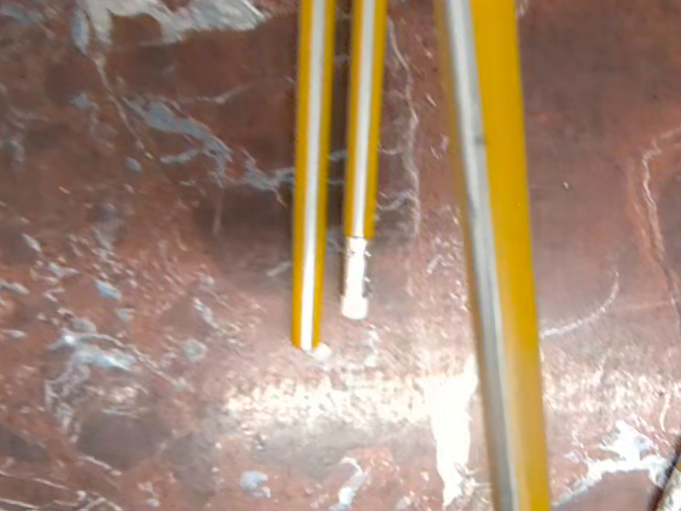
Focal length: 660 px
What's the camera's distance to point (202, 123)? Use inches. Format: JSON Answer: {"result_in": 6.6}
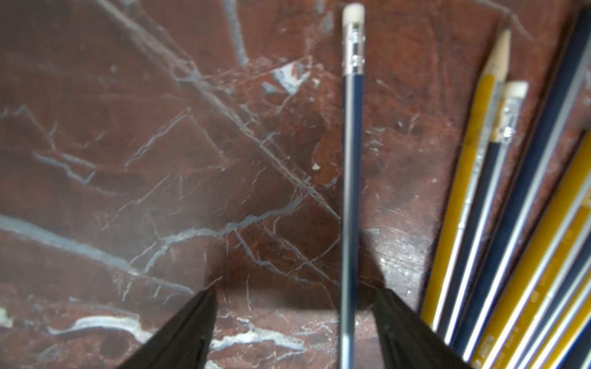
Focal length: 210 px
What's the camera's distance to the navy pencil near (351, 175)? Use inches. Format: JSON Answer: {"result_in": 3.2}
